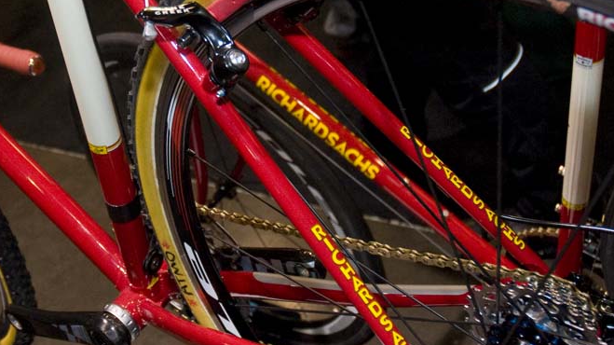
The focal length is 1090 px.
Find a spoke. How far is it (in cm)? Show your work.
Position in the image: (423, 166)
Endpoints: (360, 0), (483, 320)
Apparent size = √((483 − 360)² + (320 − 0)²) = 343 px
True size ≈ 28.2 cm
Distance = focal length × true size ÷ apparent size = 1090 × 28.2 ÷ 343 = 89.6 cm
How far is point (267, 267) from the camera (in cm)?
108.1
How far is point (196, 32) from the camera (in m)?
0.84
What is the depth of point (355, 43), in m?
1.81
